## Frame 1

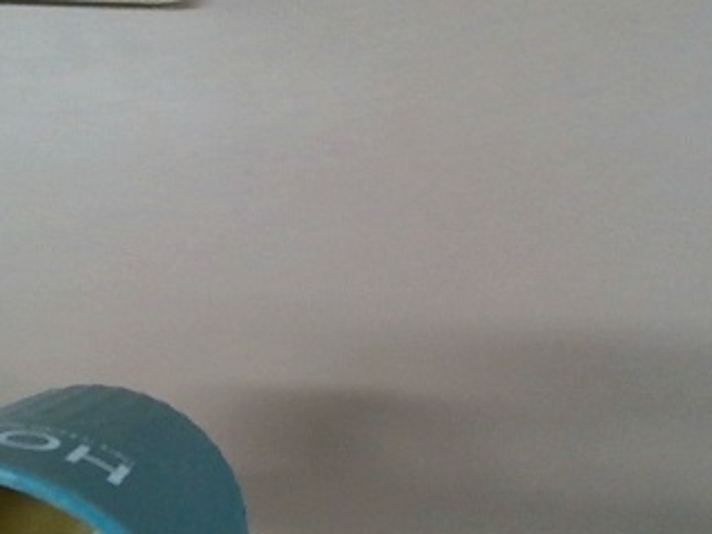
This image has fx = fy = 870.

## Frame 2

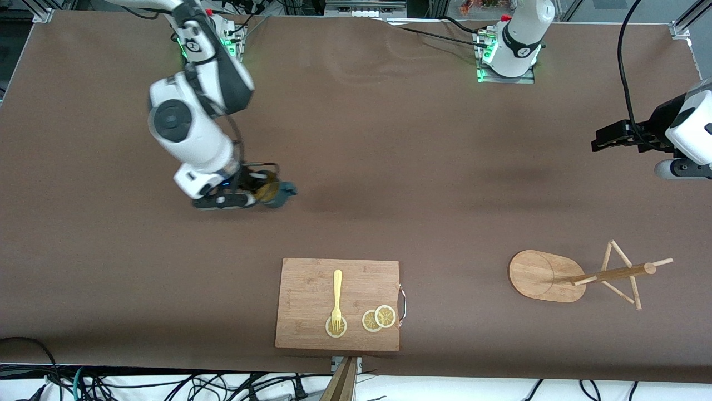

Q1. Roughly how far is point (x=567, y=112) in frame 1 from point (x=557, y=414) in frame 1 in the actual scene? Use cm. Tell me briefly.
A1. approx 11.2 cm

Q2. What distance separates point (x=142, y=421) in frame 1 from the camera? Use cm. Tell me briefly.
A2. Close to 17.6 cm.

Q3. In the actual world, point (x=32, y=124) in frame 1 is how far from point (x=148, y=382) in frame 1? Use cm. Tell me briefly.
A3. About 10.9 cm apart.

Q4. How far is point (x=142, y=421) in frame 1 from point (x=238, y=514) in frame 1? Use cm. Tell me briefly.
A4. About 3.1 cm apart.

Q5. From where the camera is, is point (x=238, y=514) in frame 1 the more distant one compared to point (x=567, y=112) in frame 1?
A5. Nope

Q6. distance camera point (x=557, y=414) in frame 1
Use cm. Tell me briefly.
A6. Depth: 33.4 cm.

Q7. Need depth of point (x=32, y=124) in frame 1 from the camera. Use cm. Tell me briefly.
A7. Roughly 32.3 cm.

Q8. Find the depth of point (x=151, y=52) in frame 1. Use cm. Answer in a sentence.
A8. It's roughly 32.1 cm from the lens.

